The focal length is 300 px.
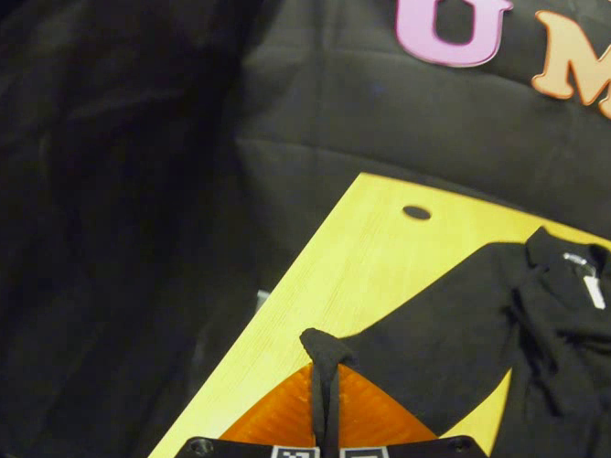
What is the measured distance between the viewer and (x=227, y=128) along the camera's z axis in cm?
74.8

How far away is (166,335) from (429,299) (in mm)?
594

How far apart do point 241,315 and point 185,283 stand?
16.48 inches

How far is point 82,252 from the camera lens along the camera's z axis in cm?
35.3

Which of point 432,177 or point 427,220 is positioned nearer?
point 427,220

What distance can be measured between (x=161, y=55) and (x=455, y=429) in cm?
70.3

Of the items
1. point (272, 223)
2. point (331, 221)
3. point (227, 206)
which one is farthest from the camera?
point (272, 223)

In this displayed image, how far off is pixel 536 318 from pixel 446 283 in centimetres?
12.2

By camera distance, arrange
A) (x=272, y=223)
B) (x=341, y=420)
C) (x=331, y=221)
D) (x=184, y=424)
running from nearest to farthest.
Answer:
(x=341, y=420)
(x=184, y=424)
(x=331, y=221)
(x=272, y=223)

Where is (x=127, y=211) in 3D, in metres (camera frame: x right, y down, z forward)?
(-0.321, -0.040, 0.452)

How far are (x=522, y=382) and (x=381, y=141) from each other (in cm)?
67.5

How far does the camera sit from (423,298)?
29.4 centimetres

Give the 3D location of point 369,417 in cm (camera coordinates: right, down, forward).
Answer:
(2.3, 8.1, 8.7)

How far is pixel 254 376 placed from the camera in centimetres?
21.7

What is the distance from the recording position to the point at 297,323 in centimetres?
27.1

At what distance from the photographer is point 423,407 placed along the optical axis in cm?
18.1

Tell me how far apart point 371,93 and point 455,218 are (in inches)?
16.80

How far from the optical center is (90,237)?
367mm

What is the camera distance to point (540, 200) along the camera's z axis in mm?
574

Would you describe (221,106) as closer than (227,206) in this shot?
Yes

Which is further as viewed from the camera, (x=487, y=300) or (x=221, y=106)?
(x=221, y=106)

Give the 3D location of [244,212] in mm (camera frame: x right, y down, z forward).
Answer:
(-206, -64, 966)

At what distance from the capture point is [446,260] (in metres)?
0.356
